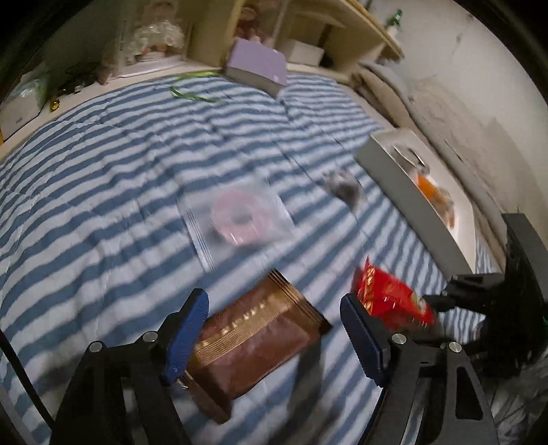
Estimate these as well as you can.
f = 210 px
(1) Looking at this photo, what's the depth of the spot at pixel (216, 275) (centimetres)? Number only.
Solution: 11
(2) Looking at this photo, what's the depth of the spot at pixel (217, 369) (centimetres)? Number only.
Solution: 9
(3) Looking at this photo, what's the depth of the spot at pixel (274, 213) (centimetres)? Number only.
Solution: 14
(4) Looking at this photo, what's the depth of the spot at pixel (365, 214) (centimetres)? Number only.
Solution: 19
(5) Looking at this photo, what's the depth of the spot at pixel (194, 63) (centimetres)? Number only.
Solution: 24
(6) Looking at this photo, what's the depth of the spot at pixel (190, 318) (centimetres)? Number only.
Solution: 8
